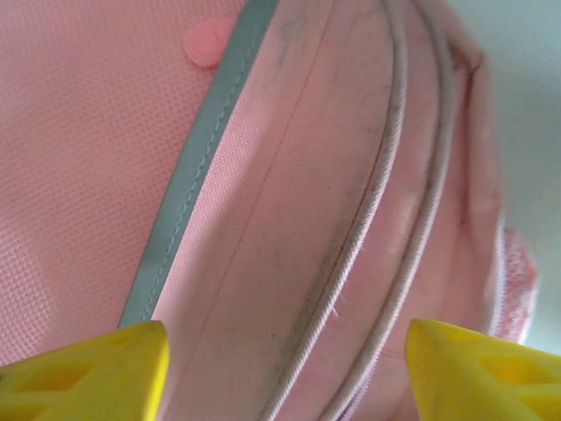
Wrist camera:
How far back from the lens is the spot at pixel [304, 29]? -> roughly 0.106 m
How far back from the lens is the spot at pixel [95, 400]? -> roughly 0.061 m
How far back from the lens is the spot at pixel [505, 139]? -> roughly 0.216 m
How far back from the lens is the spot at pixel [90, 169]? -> roughly 0.113 m
